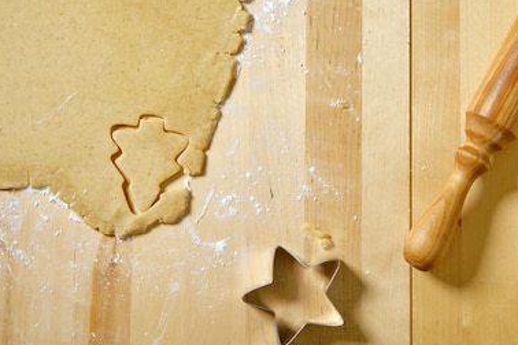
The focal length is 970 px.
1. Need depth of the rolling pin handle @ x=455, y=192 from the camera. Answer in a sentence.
The rolling pin handle @ x=455, y=192 lies at roughly 65.6 cm from the camera.
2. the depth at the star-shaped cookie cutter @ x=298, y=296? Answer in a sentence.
The camera is separated from the star-shaped cookie cutter @ x=298, y=296 by 68.2 cm.
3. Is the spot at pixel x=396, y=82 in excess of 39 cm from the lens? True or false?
True.
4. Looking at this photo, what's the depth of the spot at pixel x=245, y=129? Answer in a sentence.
The distance between the camera and the spot at pixel x=245, y=129 comes out to 68.9 cm.
